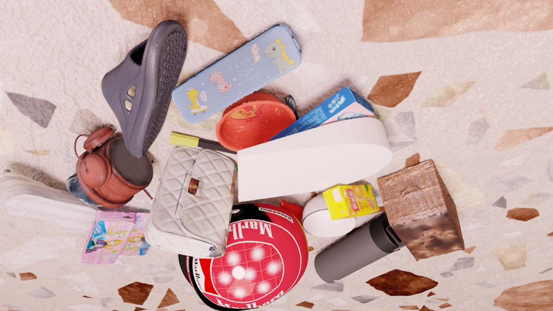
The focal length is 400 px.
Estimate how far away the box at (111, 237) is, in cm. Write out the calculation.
Edges: (85, 245), (150, 245)
Physical size parallel to the image plane ~ 15.5 cm
Apparent size = 150 - 85 = 65 px
Distance from the camera = focal length * physical size / apparent size = 400 * 15.5 / 65 = 95.4 cm
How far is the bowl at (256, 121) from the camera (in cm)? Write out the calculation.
Edges: (217, 139), (293, 100)
Physical size parallel to the image plane ~ 13.8 cm
Apparent size = sqrt((293 - 217)**2 + (139 - 100)**2) = 85 px
Distance from the camera = focal length * physical size / apparent size = 400 * 13.8 / 85 = 64.9 cm
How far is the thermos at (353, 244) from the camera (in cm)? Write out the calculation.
Edges: (317, 274), (393, 230)
Physical size parallel to the image plane ~ 21.0 cm
Apparent size = sqrt((393 - 317)**2 + (274 - 230)**2) = 88 px
Distance from the camera = focal length * physical size / apparent size = 400 * 21.0 / 88 = 95.5 cm
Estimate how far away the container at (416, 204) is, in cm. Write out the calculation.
Edges: (405, 167), (437, 256)
Physical size parallel to the image plane ~ 19.0 cm
Apparent size = sqrt((437 - 405)**2 + (256 - 167)**2) = 95 px
Distance from the camera = focal length * physical size / apparent size = 400 * 19.0 / 95 = 80.0 cm
